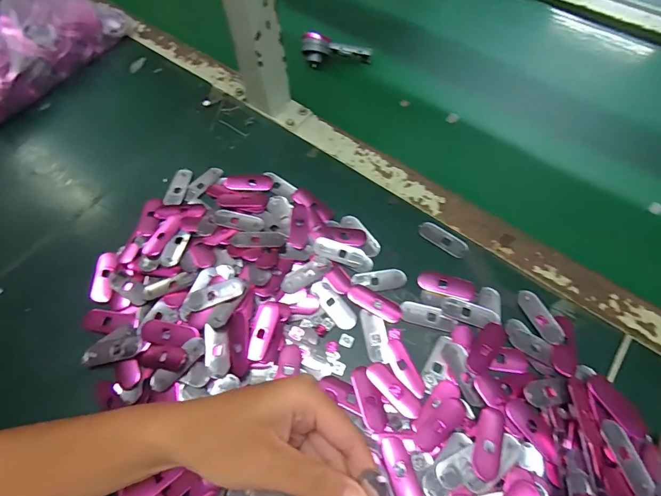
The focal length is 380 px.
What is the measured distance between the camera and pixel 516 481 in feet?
0.858

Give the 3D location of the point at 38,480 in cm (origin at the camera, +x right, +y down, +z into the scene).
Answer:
(-17.2, 13.7, 22.2)

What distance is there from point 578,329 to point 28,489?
16.07 inches

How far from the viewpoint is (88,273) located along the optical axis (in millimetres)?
362

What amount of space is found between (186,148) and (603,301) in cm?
45.3

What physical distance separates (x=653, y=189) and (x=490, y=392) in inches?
18.71

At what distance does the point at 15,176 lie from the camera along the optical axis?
0.422m

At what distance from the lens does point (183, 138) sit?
441mm

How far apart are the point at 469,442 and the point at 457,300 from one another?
0.114 meters

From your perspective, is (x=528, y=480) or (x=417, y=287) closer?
(x=528, y=480)

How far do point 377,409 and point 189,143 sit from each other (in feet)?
1.149

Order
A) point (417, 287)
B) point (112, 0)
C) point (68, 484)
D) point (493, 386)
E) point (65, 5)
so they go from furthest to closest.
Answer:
1. point (112, 0)
2. point (65, 5)
3. point (417, 287)
4. point (493, 386)
5. point (68, 484)

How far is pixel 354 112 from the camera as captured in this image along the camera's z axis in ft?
1.896

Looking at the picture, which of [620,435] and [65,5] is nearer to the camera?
[620,435]

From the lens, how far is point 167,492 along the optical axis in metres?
0.269

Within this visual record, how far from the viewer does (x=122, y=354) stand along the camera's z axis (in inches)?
12.42

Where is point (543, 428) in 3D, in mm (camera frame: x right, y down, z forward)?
(159, 135, 280)

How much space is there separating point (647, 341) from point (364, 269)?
246 mm

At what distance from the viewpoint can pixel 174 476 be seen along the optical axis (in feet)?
0.896

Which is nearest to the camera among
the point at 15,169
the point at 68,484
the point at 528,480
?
the point at 68,484

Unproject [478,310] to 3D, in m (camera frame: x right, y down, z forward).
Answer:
(0.131, 0.055, 0.330)

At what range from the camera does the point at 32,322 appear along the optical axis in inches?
13.33
